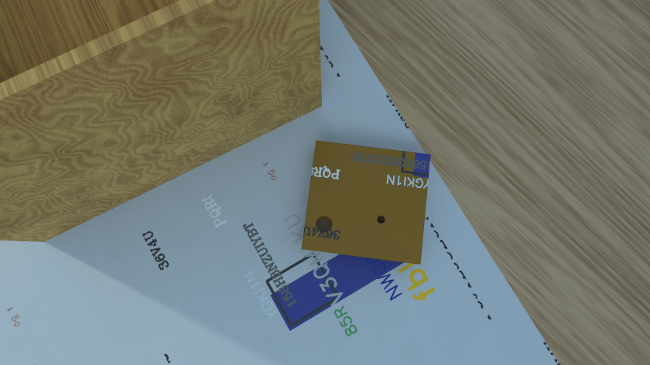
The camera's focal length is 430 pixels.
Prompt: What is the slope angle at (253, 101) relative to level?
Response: Roughly 90°

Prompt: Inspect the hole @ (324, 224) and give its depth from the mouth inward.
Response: Roughly 1.0 cm

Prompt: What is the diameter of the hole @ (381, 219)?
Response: Roughly 0.5 cm

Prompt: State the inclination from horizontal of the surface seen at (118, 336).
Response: Roughly 0°

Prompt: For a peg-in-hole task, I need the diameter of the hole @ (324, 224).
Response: Roughly 1.0 cm

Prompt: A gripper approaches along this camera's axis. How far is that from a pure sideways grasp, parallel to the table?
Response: Roughly 81°

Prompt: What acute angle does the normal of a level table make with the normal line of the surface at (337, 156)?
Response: Roughly 0°

